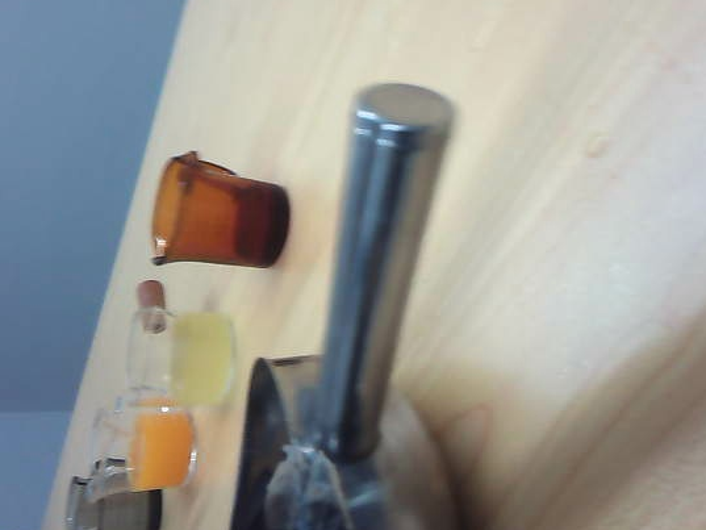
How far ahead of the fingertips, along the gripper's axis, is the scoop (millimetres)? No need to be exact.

39 mm.

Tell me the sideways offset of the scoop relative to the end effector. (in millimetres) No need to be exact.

Right 3 mm.

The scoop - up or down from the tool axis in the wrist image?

Down.

